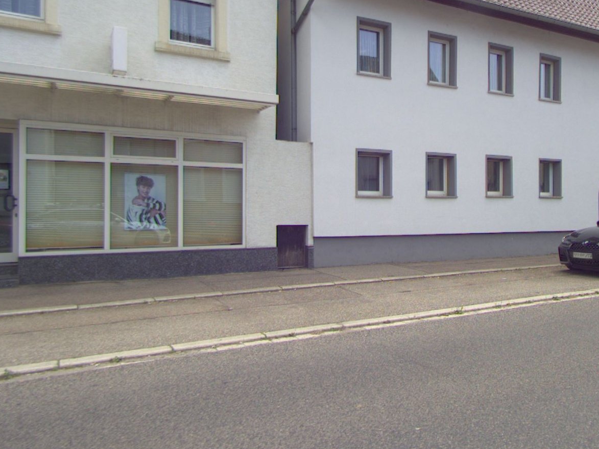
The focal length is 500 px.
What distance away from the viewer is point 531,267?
10487mm

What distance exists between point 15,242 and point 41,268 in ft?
1.77

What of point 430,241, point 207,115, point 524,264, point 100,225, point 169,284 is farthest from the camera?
point 430,241

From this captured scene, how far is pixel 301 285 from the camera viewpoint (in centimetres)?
859

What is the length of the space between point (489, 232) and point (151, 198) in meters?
8.28

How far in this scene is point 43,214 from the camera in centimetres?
875

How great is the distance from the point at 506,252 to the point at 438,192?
8.71ft

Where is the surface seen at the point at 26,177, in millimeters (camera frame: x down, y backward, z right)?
(-750, -8621, -4388)

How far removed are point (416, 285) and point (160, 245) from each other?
4619mm

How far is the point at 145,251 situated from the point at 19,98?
3063 millimetres

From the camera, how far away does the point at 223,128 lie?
32.1ft

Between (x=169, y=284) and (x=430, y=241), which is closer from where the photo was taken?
(x=169, y=284)

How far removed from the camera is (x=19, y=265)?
27.8 ft

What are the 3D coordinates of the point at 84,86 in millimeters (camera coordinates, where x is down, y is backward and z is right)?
(-2163, -8530, -3480)

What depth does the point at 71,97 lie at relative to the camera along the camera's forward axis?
8.72 meters

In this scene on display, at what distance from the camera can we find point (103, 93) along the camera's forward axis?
890 cm

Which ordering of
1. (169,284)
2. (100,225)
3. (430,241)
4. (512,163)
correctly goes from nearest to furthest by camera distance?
(169,284) → (100,225) → (430,241) → (512,163)

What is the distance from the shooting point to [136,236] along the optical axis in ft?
30.7

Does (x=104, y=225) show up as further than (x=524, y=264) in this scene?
No

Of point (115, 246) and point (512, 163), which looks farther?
point (512, 163)

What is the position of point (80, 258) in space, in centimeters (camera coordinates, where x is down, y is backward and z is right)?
(53, -884, -362)

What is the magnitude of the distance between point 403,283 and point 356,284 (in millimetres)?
840

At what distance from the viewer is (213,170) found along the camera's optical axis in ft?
32.7
